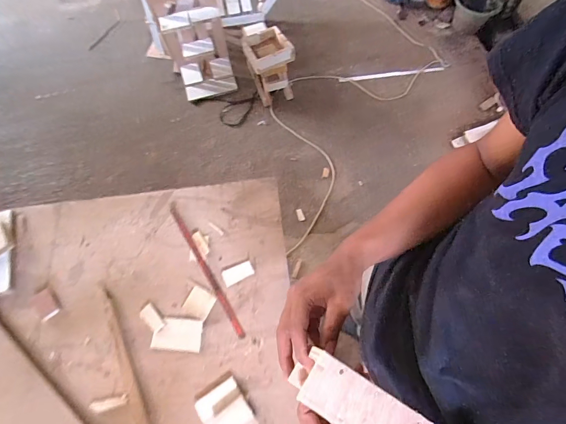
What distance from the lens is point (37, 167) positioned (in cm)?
168.8

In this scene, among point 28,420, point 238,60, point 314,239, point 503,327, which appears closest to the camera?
point 503,327

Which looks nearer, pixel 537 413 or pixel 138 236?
pixel 537 413

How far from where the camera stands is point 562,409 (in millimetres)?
230

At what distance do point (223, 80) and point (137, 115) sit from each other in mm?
478

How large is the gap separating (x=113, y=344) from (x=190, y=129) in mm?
1305

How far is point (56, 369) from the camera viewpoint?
59.5cm

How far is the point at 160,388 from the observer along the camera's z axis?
1.902 ft

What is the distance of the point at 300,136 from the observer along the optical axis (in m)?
1.664

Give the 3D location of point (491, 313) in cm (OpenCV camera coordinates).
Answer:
(18.9, 9.2, 30.1)

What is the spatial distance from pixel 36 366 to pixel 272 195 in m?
0.546

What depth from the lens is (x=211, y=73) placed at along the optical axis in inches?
68.02

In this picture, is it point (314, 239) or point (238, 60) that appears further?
point (238, 60)

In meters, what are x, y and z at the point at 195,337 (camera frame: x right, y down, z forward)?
(-0.161, 0.231, 0.611)

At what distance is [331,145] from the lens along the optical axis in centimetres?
163.7

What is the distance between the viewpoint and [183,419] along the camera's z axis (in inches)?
21.84

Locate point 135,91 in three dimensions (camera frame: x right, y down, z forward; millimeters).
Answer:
(-810, -663, 1819)

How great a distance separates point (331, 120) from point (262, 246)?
3.854 feet

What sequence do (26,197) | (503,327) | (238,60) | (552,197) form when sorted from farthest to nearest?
(238,60) > (26,197) > (503,327) > (552,197)

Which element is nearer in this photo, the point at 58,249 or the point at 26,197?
the point at 58,249

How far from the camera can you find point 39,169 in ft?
5.516

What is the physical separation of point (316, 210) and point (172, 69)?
3.909 feet

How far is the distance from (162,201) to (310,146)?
1042 mm
